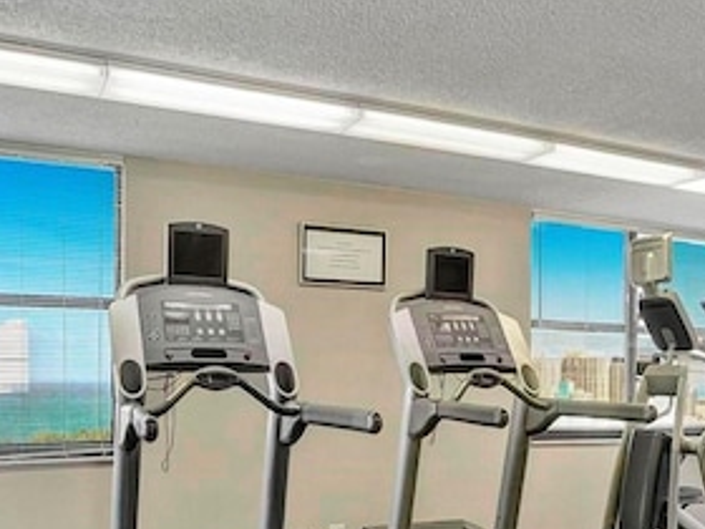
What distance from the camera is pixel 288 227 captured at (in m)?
5.09

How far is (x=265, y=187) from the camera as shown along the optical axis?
16.6ft

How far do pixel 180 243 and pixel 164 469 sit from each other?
5.37 ft

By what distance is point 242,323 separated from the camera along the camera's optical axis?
3.54 m

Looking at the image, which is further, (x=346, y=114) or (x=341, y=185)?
(x=341, y=185)

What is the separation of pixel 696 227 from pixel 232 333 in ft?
16.0

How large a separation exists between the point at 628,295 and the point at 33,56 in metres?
5.04

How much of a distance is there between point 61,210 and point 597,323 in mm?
4239

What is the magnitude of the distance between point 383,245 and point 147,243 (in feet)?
5.34

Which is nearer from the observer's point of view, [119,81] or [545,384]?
[119,81]

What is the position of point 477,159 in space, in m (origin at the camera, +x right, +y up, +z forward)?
(0.73, 0.59, 4.72)

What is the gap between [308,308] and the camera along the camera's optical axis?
5.09 m

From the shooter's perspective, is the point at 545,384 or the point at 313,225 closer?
the point at 313,225

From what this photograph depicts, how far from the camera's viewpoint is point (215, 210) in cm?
489

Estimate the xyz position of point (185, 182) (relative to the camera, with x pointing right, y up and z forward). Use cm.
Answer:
(-104, 48, 482)

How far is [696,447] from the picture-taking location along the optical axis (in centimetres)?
499

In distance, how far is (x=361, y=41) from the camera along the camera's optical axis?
3182 mm

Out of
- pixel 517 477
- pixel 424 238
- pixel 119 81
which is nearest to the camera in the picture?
pixel 119 81

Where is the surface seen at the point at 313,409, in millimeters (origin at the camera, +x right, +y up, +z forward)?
(-174, -639, 3300)

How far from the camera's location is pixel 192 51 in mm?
3243

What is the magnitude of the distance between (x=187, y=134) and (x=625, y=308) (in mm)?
4042

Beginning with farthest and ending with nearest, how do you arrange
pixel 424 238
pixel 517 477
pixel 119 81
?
pixel 424 238 > pixel 517 477 > pixel 119 81

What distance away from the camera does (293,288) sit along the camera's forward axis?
5052 millimetres
